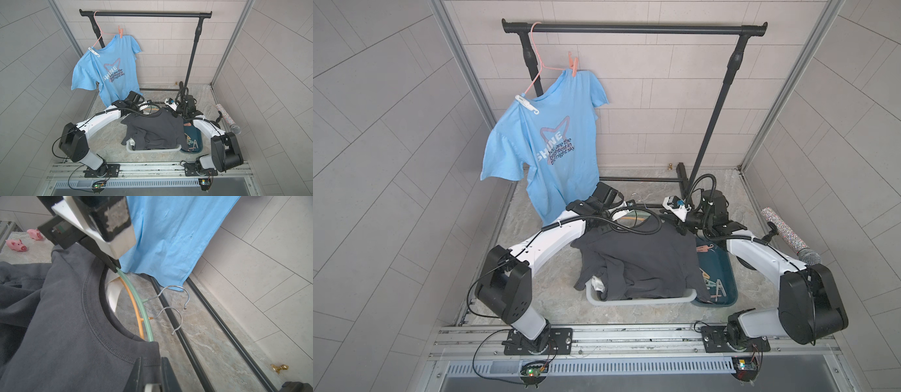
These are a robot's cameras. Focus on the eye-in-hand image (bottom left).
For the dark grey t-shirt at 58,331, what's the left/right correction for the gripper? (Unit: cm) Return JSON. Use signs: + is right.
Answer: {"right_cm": -11.4}
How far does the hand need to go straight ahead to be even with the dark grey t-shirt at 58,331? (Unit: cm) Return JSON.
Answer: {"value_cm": 4.1}
